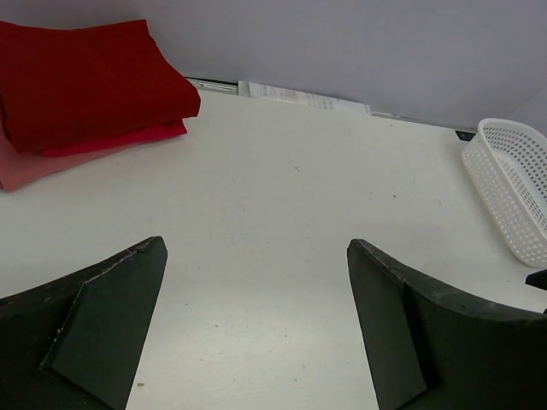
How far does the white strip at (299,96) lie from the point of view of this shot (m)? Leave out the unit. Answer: 0.727
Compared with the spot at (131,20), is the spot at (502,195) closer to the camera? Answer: no
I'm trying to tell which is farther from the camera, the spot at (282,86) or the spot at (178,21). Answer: spot at (282,86)
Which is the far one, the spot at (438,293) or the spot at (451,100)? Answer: spot at (451,100)
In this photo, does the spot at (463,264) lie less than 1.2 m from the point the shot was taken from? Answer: yes
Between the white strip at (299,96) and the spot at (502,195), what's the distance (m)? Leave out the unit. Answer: 0.463
